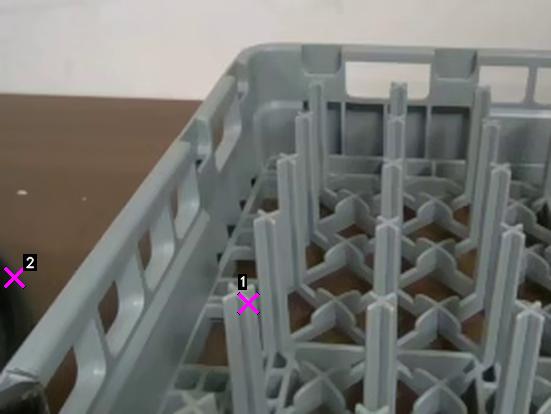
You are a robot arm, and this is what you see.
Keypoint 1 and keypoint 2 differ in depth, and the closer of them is keypoint 1.
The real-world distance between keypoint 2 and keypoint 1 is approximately 0.235 m.
